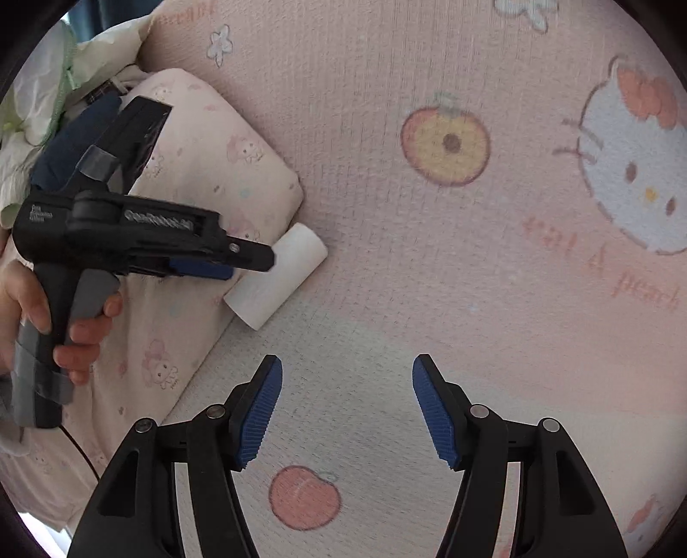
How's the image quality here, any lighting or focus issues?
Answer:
Lighting is soft and a bit dim, but the main objects are clear enough to make out.
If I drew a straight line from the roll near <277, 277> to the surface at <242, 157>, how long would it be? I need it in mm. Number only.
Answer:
122
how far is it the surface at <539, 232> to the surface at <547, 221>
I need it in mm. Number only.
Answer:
11
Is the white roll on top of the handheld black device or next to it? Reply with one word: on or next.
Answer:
Next
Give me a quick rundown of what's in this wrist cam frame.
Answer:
A hand on the left holds a black gripper device near a white cylindrical roll, on a pink and pale fabric surface printed with fruit and a cartoon cat face. A pale printed pillow or cushion sits behind the device. Two black gripper fingers with blue pads show at the bottom, open with nothing between them but fabric.
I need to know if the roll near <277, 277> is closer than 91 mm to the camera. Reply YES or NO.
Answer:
NO.
